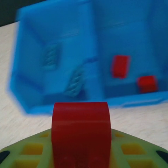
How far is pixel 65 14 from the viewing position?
322 mm

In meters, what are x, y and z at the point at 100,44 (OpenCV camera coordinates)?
(0.042, -0.103, 0.358)

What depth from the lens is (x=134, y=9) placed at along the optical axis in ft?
1.062

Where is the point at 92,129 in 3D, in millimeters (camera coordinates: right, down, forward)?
(4, 23, 69)

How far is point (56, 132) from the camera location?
0.069m

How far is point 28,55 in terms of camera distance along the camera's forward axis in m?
0.299

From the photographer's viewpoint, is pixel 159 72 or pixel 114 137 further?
pixel 159 72

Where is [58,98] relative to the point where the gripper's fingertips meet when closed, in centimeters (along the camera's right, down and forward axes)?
(-6.0, -0.1, 23.7)

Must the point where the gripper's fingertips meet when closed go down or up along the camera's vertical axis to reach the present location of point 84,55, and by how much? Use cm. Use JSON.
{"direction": "up", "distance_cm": 8.4}

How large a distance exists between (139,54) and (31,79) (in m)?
0.253

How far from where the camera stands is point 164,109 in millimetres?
275

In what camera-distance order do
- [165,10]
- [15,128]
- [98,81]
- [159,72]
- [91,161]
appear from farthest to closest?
1. [15,128]
2. [159,72]
3. [165,10]
4. [98,81]
5. [91,161]

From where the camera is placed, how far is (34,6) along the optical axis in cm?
30.5

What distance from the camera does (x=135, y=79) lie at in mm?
306

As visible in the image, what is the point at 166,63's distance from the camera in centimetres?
27.2

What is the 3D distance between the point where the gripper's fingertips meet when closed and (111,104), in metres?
0.162

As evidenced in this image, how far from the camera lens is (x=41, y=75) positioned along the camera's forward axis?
0.344 metres

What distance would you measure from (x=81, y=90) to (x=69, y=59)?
0.098m

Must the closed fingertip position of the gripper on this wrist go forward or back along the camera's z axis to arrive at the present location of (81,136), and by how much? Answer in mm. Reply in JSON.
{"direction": "back", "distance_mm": 23}

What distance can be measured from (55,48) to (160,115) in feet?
0.990

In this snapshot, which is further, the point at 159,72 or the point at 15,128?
the point at 15,128

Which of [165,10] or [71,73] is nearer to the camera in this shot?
[165,10]

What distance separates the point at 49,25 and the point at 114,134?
337mm

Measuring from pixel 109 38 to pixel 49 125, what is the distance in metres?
0.265

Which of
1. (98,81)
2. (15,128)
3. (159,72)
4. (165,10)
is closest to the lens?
(98,81)

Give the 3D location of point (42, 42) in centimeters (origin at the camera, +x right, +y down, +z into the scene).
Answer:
(-11.6, -11.7, 38.3)

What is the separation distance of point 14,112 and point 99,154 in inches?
13.25
